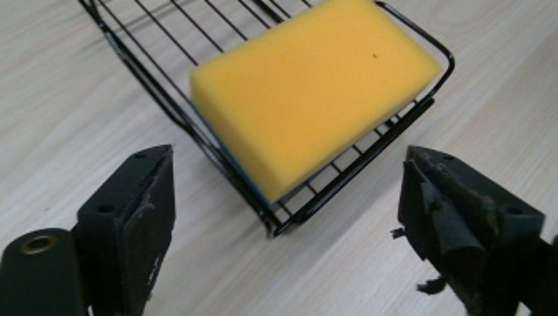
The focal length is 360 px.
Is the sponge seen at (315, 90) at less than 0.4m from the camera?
yes
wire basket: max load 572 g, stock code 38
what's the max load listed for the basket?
The basket's max load is listed as 572 g.
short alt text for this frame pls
Yellow sponge in black wire basket
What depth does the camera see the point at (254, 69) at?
approx. 0.170m
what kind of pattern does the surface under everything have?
It has a pale, streaky wood-grain pattern.
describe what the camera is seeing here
A yellow sponge sits in a black wire basket on a pale wood-look surface, with two dark gripper fingers at the lower edges of the view.
